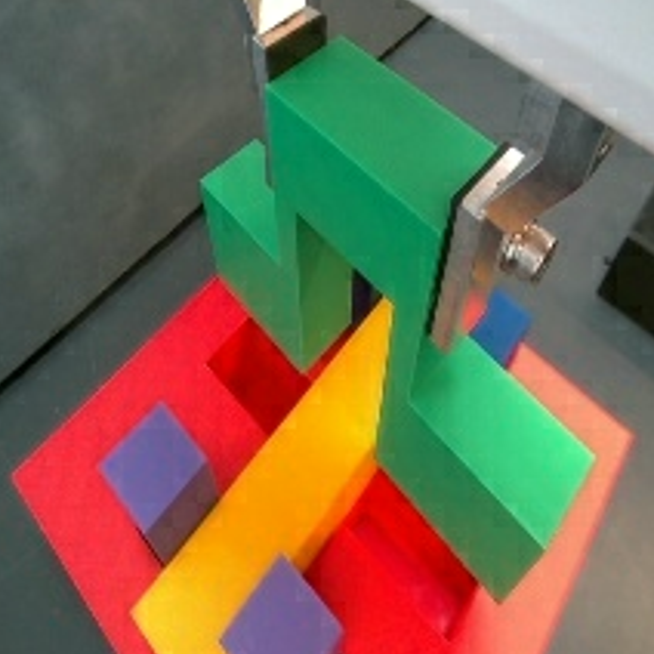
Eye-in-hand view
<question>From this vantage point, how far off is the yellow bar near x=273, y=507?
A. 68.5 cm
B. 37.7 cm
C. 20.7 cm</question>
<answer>C</answer>
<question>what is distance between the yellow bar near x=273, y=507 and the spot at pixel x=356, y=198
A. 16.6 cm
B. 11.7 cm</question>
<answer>B</answer>
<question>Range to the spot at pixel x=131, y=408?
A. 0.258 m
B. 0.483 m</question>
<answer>A</answer>
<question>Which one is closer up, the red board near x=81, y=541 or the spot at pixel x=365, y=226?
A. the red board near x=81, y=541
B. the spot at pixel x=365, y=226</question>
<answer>B</answer>
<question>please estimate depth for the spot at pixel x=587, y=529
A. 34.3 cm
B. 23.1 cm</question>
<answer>B</answer>
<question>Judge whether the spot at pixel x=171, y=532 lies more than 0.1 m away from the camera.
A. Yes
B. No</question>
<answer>A</answer>
